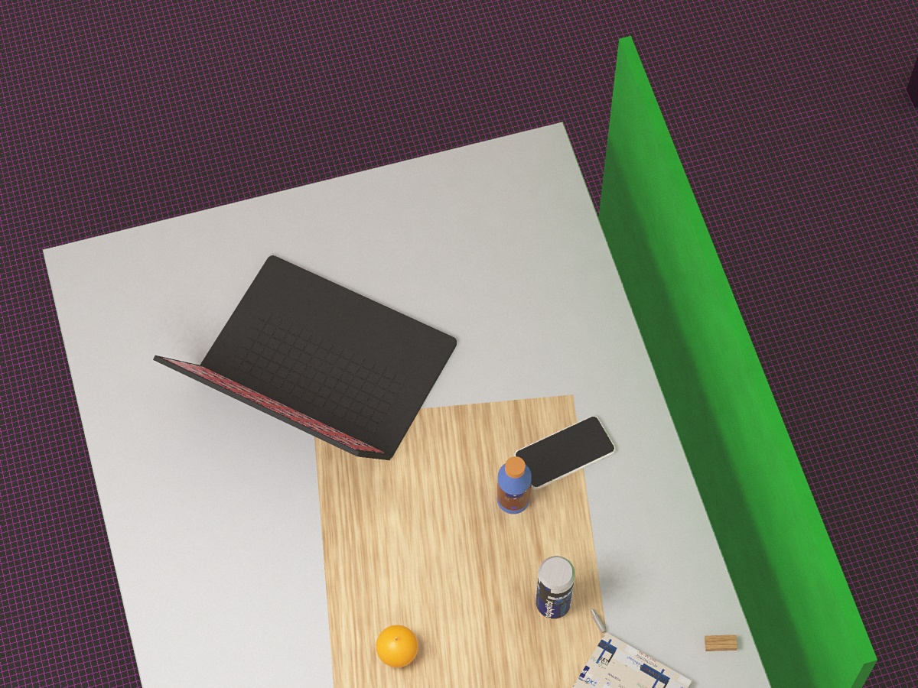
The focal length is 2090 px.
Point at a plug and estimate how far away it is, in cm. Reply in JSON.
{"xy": [598, 621], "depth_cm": 313.1}
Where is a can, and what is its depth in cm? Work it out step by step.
Location: (555, 587)
Opposite edges: (537, 585), (572, 589)
Size in pixels = √((572 − 537)² + (589 − 585)²) = 35 px
Physical size ≈ 5.2 cm
Depth = focal length × physical size / size in pixels = 2090 × 5.2 / 35 = 310.5 cm
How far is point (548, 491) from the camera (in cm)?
323.7
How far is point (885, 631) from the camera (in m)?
3.867
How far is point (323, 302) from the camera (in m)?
3.374
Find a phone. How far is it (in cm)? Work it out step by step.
Location: (566, 452)
Opposite edges: (529, 468), (606, 432)
Size in pixels = √((606 − 529)² + (468 − 432)²) = 85 px
Physical size ≈ 13.5 cm
Depth = focal length × physical size / size in pixels = 2090 × 13.5 / 85 = 331.9 cm
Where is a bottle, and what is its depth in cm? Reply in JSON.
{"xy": [514, 485], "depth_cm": 313.3}
